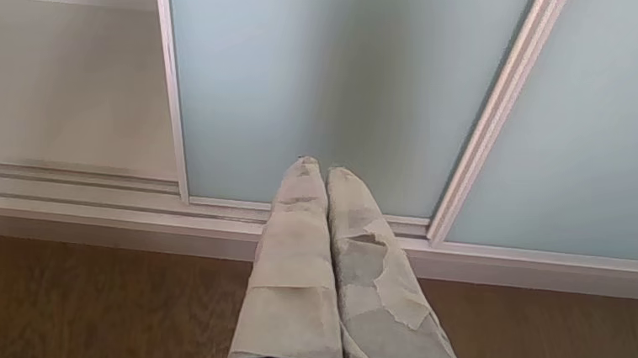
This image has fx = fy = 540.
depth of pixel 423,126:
699 mm
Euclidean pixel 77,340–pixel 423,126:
564 mm
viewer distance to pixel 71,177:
842 mm
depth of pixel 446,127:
697 mm
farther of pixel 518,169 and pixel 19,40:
Pixel 19,40
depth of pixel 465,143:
718 mm
